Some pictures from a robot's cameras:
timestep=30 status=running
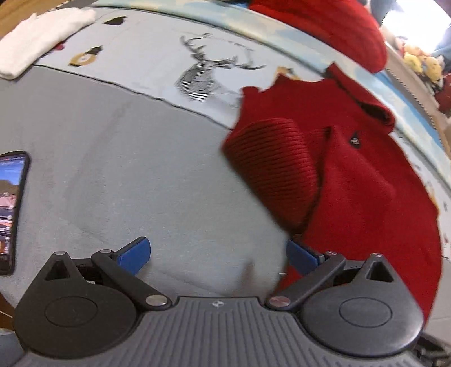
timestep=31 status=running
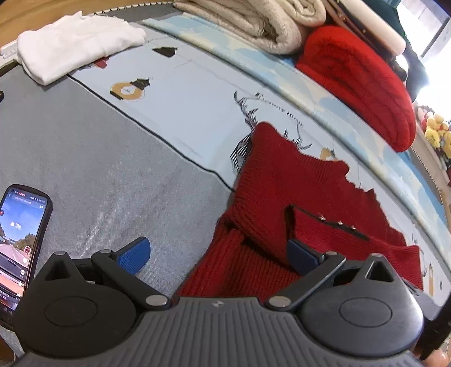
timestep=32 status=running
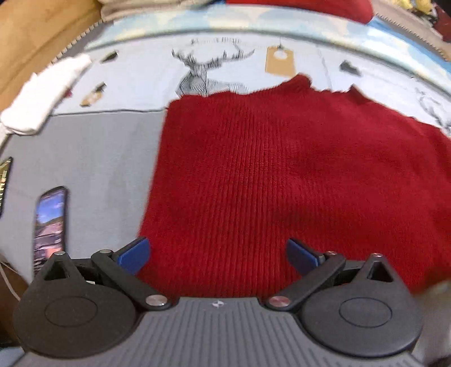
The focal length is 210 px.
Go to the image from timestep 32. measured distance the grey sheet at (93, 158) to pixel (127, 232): 149 mm
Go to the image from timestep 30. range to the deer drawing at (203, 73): 316 mm
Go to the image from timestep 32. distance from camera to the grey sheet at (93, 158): 292 mm
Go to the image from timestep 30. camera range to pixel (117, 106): 249 mm
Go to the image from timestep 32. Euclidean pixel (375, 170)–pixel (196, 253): 222 mm
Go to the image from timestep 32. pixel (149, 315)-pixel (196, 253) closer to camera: pixel (149, 315)
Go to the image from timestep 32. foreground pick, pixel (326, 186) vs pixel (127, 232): pixel (326, 186)
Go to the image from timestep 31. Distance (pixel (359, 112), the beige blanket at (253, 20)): 506 mm
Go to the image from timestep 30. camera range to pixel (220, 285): 193 mm
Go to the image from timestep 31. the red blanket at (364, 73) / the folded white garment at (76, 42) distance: 818 mm
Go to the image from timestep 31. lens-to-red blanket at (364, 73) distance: 501 mm
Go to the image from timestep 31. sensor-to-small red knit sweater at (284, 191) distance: 267 mm
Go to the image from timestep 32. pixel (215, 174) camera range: 213 mm
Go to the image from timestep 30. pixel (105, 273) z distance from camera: 73 mm
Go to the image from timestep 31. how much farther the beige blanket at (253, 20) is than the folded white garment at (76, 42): 277 mm
